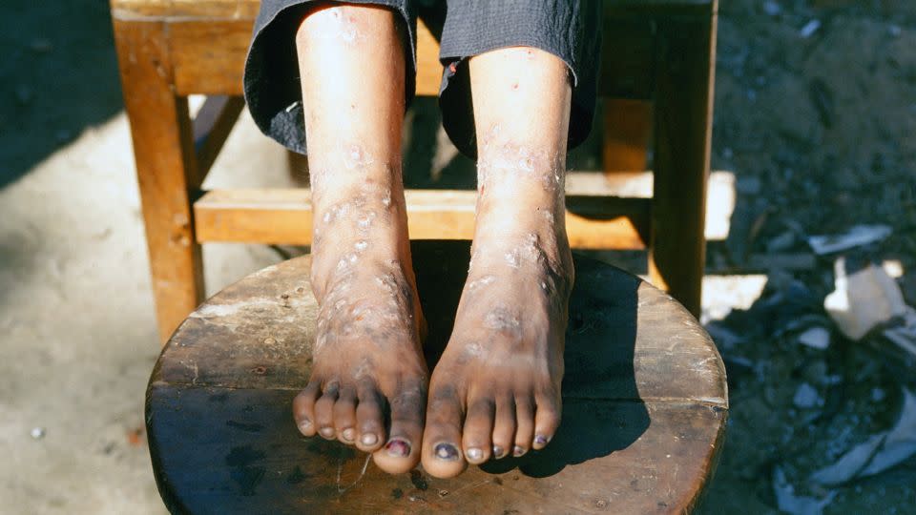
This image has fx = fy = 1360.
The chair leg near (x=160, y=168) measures 6 cm across.
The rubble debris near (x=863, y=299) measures 9 cm across.
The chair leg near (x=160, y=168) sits 133 cm from the camera.
